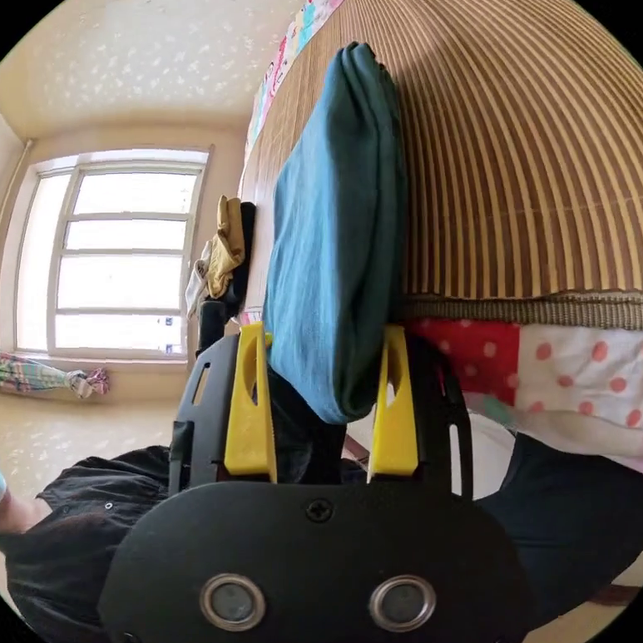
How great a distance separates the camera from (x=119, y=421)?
108.0cm

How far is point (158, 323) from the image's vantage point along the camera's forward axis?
1.577 meters

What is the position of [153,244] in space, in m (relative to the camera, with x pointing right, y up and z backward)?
(-1.360, 0.643, -1.542)

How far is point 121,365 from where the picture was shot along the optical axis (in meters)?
1.350

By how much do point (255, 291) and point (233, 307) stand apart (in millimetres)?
295

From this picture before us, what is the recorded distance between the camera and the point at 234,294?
26.58 inches

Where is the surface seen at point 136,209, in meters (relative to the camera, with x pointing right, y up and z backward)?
(-1.549, 0.966, -1.462)

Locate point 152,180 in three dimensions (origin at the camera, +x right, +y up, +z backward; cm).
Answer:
(-145.8, 124.8, -148.8)

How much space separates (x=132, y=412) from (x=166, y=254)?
122.4cm

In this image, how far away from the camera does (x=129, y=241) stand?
145.8 cm

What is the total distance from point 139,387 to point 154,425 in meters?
0.490

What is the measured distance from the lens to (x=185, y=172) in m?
1.579

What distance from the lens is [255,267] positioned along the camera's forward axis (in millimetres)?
588

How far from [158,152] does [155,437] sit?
2.110m

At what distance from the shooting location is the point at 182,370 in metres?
1.551

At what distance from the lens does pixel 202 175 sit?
152.1 centimetres

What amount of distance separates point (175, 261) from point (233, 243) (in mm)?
1373
